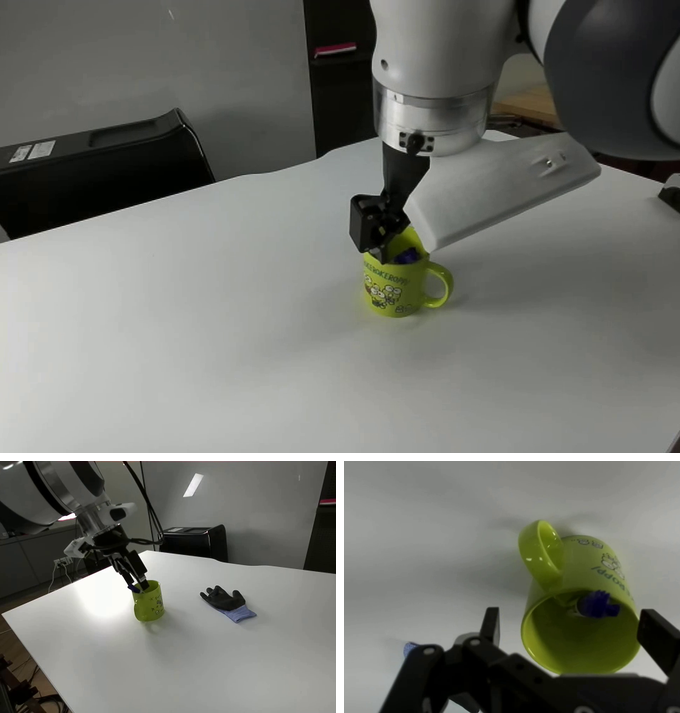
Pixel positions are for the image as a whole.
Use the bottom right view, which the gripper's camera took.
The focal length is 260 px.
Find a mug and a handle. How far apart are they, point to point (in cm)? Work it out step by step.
Mug: at (577, 567), depth ≈ 19.0 cm
Handle: at (534, 557), depth ≈ 17.9 cm
Difference across the image ≈ 3.2 cm
Depth difference = 19.0 − 17.9 = 1.1 cm
Straight-line distance = √(difference across the image² + depth difference²) = √(3.2² + 1.1²) = 3.4 cm
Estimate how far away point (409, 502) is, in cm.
25.7
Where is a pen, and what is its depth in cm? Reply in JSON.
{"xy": [596, 604], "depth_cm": 15.0}
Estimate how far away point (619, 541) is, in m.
0.248
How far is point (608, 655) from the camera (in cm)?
21.1
